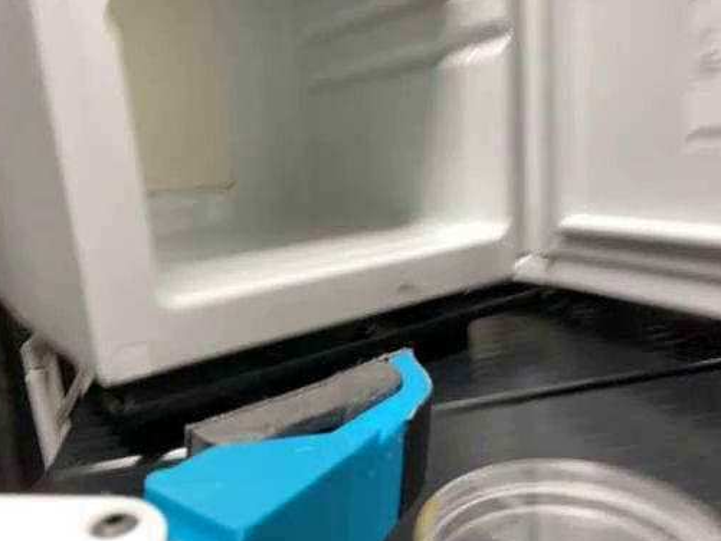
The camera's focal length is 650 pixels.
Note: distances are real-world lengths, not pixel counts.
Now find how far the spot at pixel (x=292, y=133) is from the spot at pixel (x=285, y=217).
8.9 centimeters
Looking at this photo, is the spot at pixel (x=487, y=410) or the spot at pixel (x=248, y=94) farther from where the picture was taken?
The spot at pixel (x=248, y=94)
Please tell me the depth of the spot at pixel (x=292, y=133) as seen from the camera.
68.5 centimeters
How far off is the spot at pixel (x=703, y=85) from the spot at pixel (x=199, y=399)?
31.0 centimeters
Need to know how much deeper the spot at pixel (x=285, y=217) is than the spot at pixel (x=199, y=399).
35.0 centimeters
